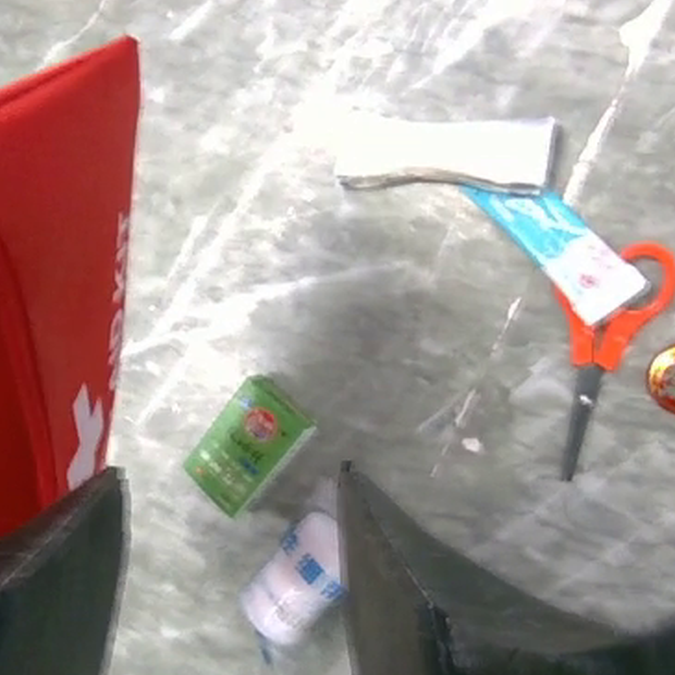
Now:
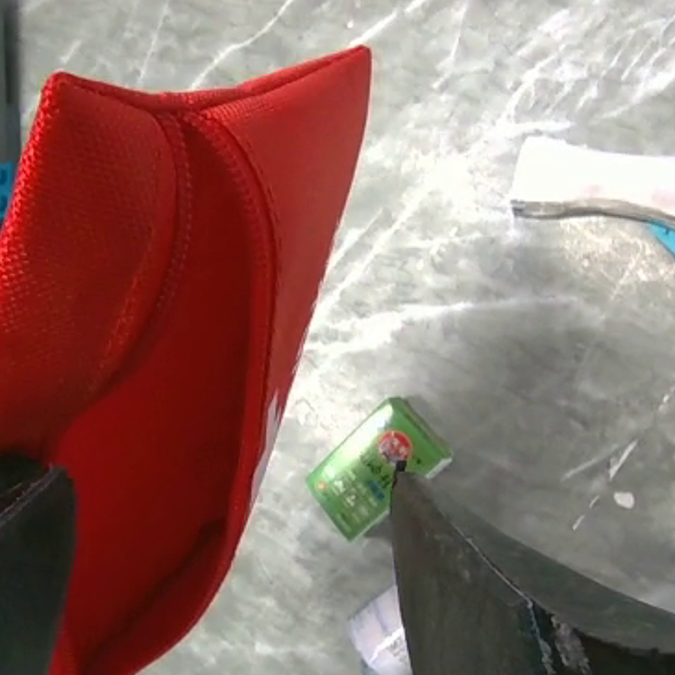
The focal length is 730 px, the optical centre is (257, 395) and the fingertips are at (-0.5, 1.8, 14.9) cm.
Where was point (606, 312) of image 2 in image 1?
[435, 273]
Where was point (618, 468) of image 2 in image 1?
[462, 416]
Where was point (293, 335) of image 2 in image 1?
[87, 340]
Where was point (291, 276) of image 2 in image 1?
[53, 287]
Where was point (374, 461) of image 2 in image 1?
[243, 439]
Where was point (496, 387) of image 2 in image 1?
[348, 354]
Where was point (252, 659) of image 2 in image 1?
[160, 644]
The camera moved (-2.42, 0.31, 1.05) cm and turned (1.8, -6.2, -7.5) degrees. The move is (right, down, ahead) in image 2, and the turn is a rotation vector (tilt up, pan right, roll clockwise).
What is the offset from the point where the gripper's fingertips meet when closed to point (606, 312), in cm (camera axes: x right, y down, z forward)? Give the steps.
Same point in image 1: (435, 273)
Lens distortion: small
With the camera's turn undone = (435, 273) rotated by (-1.8, 6.2, 7.5) degrees = (534, 323)
Shift in x = 534 - 606 = -72 px
Pixels from centre = 534 - 257 = 277 px
Depth = (focal length * move right - pixels from centre * move ahead) / shift = (730 * (-2.42) - 277 * 1.05) / (-72) = (-1766.6 - 290.85) / (-72) = -2057.45 / (-72) = 28.6 cm
Right of the camera = (x - centre x) * depth / focal length = (606 - 257) * 28.6 / 730 = 13.7 cm
Down from the camera = (y - centre y) * depth / focal length = (312 - 395) * 28.6 / 730 = -3.3 cm
From the fingertips = (right, down, depth) - fingertips = (13.7, -3.3, 28.6) - (-0.5, 1.8, 14.9) = (14.2, -5.1, 13.7) cm
Between the fingers? no
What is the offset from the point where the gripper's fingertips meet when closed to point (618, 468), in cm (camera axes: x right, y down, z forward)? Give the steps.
Same point in image 1: (462, 416)
Lens distortion: small
With the camera's turn undone = (462, 416) rotated by (-1.8, 6.2, 7.5) degrees = (544, 473)
Shift in x = 544 - 618 = -74 px
Pixels from centre = 544 - 257 = 287 px
Depth = (focal length * move right - pixels from centre * move ahead) / shift = (730 * (-2.42) - 287 * 1.05) / (-74) = (-1766.6 - 301.35) / (-74) = -2067.95 / (-74) = 27.9 cm
Right of the camera ≈ 13.9 cm
Down from the camera ≈ 2.8 cm
From the fingertips = (right, down, depth) - fingertips = (13.9, 2.8, 27.9) - (-0.5, 1.8, 14.9) = (14.4, 1.0, 13.0) cm
Between the fingers? no
